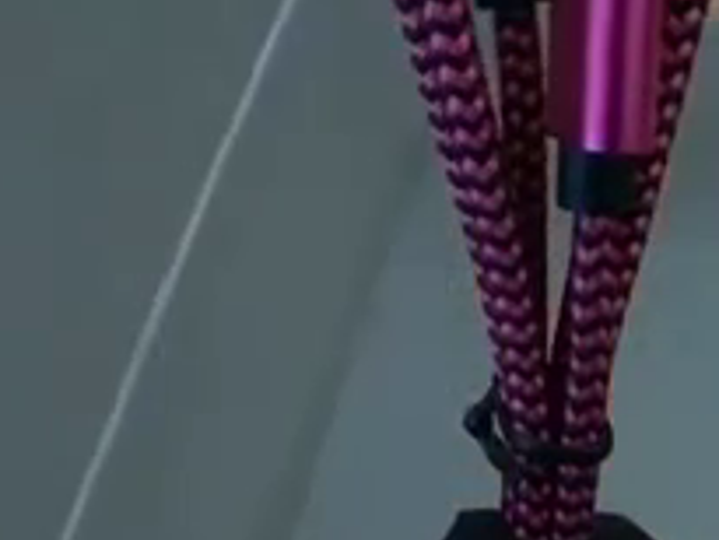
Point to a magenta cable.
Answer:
(534, 268)

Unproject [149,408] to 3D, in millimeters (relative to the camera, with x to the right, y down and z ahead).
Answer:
(-32, 22, 179)

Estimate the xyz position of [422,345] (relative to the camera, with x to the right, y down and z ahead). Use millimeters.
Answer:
(14, 17, 249)

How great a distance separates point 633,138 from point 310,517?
17.1cm

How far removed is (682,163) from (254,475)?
0.117m

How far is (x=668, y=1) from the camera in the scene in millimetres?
83

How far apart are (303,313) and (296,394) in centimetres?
1.8

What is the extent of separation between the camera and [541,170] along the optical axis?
0.091 metres

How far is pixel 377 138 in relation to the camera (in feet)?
0.811

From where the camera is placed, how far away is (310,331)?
0.773ft

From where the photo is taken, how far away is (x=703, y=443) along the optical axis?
0.747ft

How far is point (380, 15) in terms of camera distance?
0.233 meters

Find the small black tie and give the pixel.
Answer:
(548,450)

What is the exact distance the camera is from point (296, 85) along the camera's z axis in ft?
0.681

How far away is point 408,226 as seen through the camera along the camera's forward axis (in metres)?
0.262
